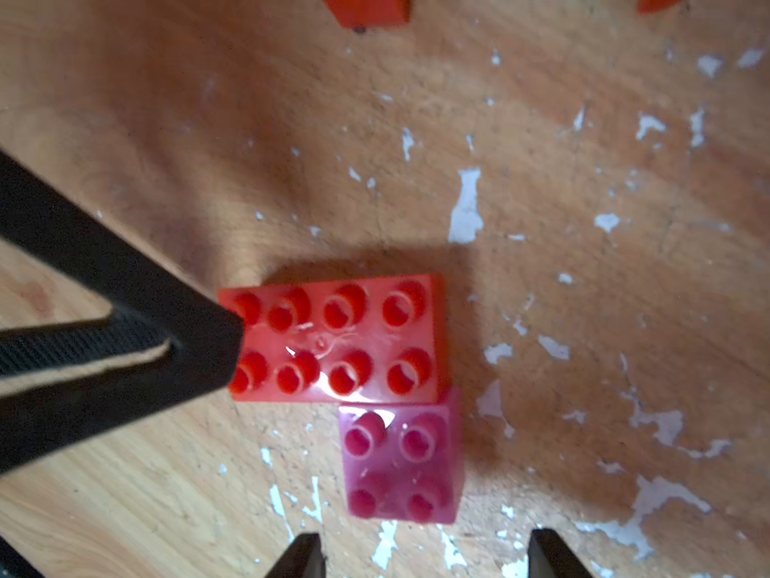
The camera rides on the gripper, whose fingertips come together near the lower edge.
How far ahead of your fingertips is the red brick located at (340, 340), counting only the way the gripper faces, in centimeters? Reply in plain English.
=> Depth-wise, along the approach, the red brick located at (340, 340) lies in front of the fingers by 2.9 cm.
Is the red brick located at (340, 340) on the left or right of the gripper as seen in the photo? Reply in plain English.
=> To center on the red brick located at (340, 340), the arm must translate left.
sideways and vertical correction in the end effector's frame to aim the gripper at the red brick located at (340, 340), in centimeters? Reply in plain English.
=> The sideways and vertical offset from the gripper's axis to the red brick located at (340, 340) is 2.4 cm left and 4.0 cm up.
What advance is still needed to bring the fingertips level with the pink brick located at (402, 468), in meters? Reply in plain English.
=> To be level with the pink brick located at (402, 468), the gripper must still advance 0.015 m.
